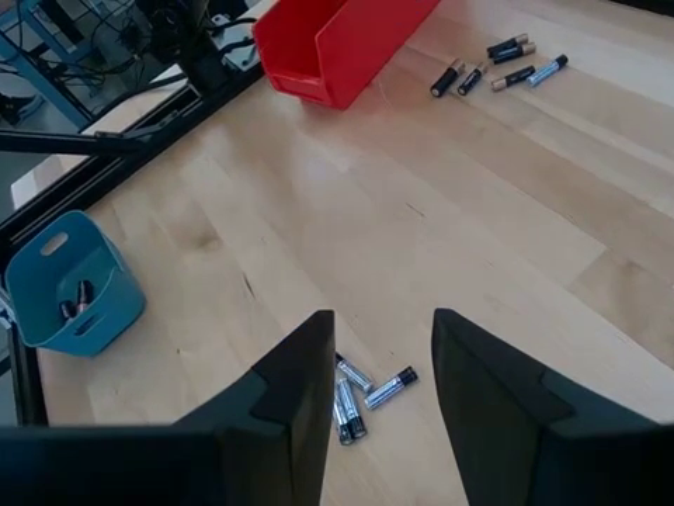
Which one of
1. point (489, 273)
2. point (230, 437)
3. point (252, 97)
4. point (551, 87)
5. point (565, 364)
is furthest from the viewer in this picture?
point (252, 97)

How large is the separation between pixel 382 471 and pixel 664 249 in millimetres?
252

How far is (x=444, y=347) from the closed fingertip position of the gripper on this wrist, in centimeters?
1.6

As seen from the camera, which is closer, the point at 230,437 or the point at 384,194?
the point at 230,437

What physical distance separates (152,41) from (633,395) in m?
0.60

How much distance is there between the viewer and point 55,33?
288.5 centimetres

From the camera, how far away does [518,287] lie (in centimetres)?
34.2

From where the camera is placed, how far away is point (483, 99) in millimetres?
459

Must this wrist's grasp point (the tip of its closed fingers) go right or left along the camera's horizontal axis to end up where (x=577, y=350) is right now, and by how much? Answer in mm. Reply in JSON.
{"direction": "right", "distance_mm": 150}

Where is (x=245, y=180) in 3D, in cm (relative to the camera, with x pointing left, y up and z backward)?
(10.5, 8.3, -52.6)

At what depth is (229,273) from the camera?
458 millimetres

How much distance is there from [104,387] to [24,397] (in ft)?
0.33

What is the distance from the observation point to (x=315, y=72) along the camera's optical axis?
0.56 metres

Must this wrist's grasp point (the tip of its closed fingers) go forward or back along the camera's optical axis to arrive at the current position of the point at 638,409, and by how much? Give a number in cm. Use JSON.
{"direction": "forward", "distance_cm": 16.5}

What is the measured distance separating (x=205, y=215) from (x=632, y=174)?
1.368ft

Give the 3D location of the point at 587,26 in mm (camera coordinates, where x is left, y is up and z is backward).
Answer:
(-260, 235, -462)

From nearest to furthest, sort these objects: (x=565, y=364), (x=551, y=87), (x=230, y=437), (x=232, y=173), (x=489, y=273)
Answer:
(x=230, y=437)
(x=565, y=364)
(x=489, y=273)
(x=551, y=87)
(x=232, y=173)

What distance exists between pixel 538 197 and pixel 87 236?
1.569 feet

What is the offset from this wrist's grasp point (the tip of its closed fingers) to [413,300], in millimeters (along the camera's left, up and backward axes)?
(-49, -20, -259)

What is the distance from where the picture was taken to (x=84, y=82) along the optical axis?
2.51 metres

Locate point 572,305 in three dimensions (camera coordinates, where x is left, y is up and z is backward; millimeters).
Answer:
(-168, -37, -321)

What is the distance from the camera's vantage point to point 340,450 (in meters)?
0.33

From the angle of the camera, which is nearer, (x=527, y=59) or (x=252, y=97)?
(x=527, y=59)

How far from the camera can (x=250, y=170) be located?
532mm

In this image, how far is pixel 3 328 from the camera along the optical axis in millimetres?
526

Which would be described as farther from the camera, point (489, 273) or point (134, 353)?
point (134, 353)

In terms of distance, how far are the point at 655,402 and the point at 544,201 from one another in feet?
0.55
